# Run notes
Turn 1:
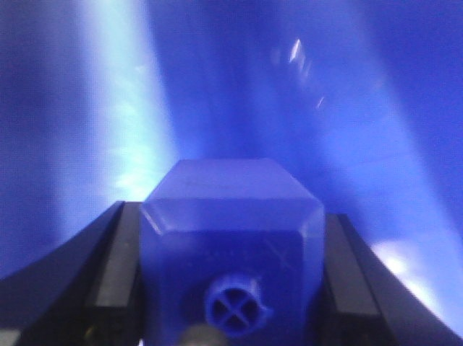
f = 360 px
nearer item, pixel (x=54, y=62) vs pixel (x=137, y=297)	Pixel (x=137, y=297).
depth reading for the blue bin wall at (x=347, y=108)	27.8 cm.
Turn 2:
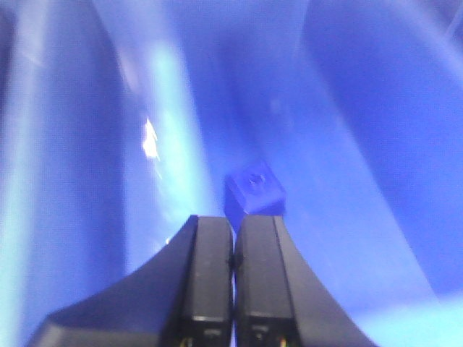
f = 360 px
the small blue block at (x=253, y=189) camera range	32.6 cm.
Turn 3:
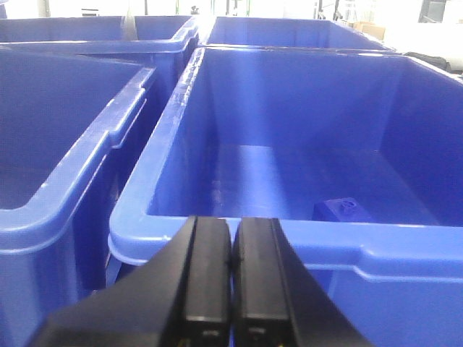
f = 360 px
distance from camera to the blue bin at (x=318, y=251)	16.6 cm.
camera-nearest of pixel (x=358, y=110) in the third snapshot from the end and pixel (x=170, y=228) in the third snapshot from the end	Pixel (x=170, y=228) in the third snapshot from the end.
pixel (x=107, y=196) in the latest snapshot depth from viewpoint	27.8 cm.
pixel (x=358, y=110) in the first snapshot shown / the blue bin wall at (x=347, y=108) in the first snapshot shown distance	0.8 cm.
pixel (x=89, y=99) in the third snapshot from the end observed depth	28.5 cm.
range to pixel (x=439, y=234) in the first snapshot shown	24.7 cm.
